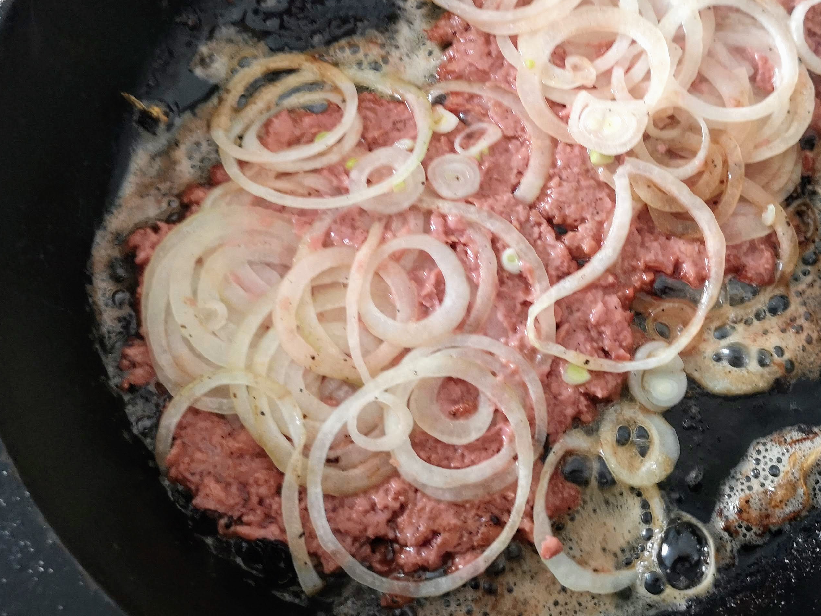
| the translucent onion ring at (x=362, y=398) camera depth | 0.273 m |
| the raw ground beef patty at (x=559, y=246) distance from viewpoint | 0.294 m |
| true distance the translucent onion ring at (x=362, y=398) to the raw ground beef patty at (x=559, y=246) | 0.068 m |
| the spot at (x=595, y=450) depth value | 0.289 m |
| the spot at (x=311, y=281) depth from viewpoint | 0.284 m |
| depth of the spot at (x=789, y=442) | 0.293 m |
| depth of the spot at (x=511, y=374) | 0.283 m |
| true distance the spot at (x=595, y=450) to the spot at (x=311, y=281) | 0.092 m |
